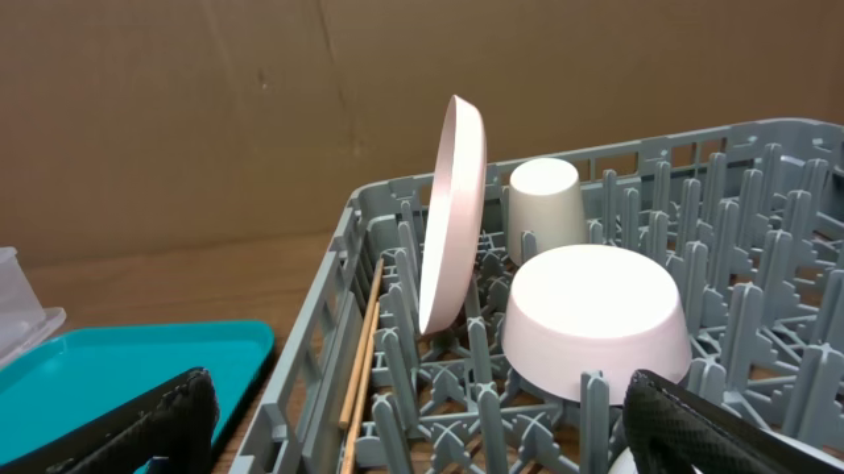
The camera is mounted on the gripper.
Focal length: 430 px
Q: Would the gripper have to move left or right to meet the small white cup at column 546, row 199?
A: right
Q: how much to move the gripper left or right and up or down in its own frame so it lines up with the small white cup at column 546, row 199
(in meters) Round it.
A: right by 0.10 / down by 0.05
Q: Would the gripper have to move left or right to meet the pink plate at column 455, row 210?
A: right
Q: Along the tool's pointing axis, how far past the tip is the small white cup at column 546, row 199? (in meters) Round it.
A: 0.26
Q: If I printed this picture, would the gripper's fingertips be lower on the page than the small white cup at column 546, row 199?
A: yes
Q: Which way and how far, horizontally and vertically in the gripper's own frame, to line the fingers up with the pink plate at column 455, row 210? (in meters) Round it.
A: right by 0.02 / down by 0.02
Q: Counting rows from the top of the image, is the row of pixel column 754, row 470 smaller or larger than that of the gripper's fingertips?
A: larger
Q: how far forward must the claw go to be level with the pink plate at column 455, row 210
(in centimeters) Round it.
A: 16
